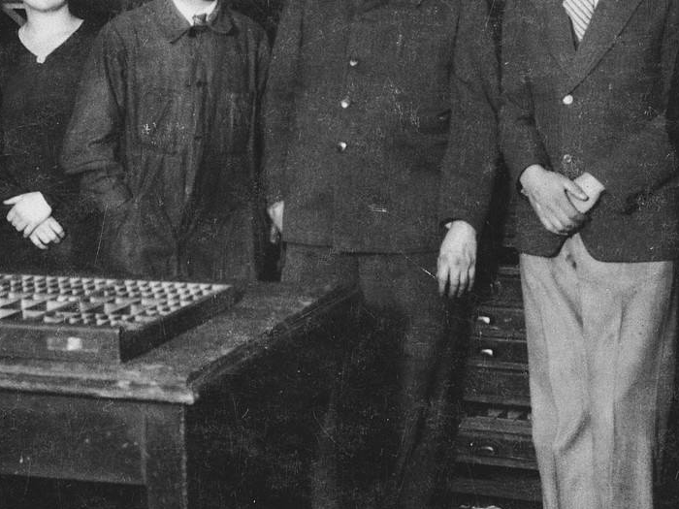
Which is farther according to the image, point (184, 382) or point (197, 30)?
point (197, 30)

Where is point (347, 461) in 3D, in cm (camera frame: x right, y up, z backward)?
(2, -48, -382)

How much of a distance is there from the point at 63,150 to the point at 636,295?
4.53 feet

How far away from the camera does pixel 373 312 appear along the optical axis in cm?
381

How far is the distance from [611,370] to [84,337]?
1521 millimetres

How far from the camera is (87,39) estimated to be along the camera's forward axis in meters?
4.13

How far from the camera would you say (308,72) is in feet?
12.7

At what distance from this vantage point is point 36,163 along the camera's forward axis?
4.02m

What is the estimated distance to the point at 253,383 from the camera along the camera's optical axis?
2.77 m

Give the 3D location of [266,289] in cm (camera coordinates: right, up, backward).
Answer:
(-14, -7, -318)

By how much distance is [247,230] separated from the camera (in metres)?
3.99

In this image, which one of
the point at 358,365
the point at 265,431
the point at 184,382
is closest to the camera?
the point at 184,382

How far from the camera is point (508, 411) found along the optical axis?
4246mm

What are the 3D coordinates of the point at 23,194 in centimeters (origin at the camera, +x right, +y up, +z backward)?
(-79, 15, -398)

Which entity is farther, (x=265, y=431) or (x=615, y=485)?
(x=615, y=485)

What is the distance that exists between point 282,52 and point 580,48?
0.73 meters

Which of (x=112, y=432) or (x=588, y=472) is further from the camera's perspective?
(x=588, y=472)

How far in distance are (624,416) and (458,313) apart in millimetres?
501

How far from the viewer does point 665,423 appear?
12.2 feet

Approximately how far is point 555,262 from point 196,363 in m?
1.39

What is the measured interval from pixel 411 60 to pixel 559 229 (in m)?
0.52

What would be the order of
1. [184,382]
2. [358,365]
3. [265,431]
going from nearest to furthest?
1. [184,382]
2. [265,431]
3. [358,365]

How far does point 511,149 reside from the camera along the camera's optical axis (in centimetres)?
373
